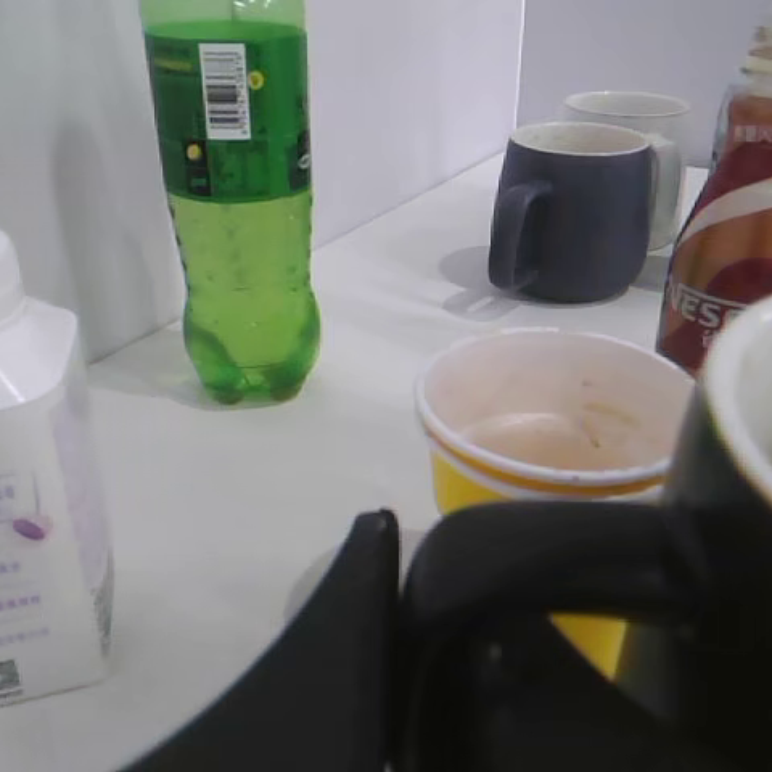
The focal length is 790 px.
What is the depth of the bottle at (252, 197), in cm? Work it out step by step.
Real size ≈ 5.5 cm
Edge pixels: (170, 203), (310, 194)
Size in pixels = sqrt((310 - 170)^2 + (203 - 194)^2) = 140 px
Distance = focal length * real size / size in pixels = 790 * 5.5 / 140 = 31.0 cm
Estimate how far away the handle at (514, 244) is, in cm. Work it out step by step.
Real size ≈ 5.5 cm
Edge pixels: (507, 288), (525, 183)
Size in pixels = sqrt((525 - 507)^2 + (288 - 183)^2) = 107 px
Distance = focal length * real size / size in pixels = 790 * 5.5 / 107 = 40.6 cm
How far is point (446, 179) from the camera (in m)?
0.680
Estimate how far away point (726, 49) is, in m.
0.688
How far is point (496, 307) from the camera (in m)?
0.442
